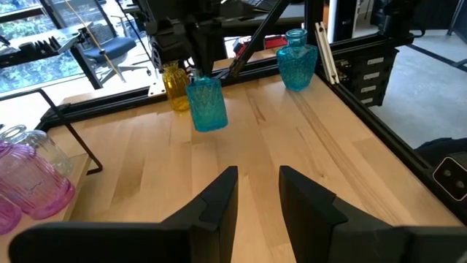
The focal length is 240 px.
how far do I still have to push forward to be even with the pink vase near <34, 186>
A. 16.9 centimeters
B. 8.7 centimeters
A
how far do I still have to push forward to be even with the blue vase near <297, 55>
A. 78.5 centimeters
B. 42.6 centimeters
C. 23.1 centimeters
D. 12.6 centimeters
B
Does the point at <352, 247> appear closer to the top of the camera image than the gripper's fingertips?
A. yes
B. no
B
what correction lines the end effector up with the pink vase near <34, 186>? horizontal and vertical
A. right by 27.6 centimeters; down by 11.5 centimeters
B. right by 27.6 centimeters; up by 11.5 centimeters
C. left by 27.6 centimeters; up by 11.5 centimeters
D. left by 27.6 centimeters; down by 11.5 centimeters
D
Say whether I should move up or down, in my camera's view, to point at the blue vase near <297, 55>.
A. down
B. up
B
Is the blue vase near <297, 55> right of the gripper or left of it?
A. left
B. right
B
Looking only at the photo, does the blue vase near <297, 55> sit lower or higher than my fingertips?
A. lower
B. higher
B
